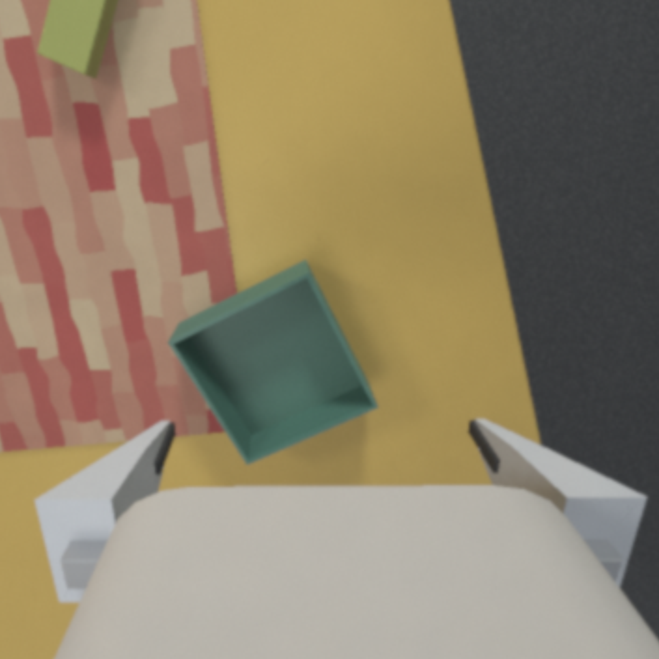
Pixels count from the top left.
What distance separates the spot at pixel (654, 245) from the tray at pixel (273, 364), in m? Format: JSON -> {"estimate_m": 1.261}
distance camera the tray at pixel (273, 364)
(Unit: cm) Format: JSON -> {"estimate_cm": 29.1}
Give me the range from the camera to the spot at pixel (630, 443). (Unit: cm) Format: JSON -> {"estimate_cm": 143.9}
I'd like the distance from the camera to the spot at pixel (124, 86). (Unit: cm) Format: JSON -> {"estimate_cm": 22.3}
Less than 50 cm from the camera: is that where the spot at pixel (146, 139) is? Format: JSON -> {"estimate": true}
